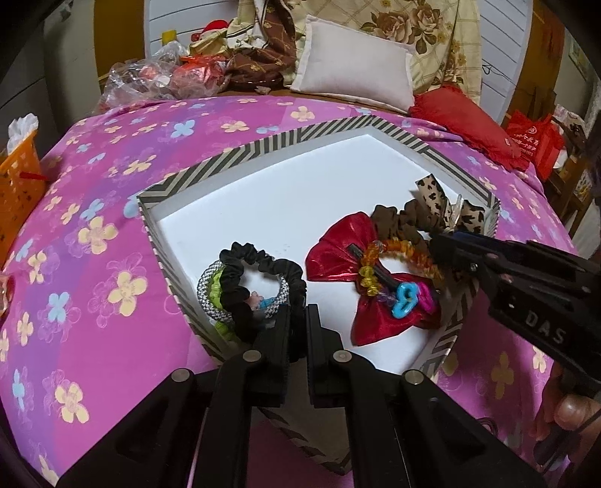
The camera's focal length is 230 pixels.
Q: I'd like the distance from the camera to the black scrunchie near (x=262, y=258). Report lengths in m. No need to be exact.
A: I'd estimate 0.14 m.
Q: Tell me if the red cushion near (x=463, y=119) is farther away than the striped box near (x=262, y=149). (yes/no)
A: yes
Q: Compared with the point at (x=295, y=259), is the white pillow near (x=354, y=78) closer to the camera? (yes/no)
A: no
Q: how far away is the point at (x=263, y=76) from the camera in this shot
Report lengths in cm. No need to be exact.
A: Estimated at 53 cm.
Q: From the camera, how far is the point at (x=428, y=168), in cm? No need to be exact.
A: It's roughly 27 cm from the lens.
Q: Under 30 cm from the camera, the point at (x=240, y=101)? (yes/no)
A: no
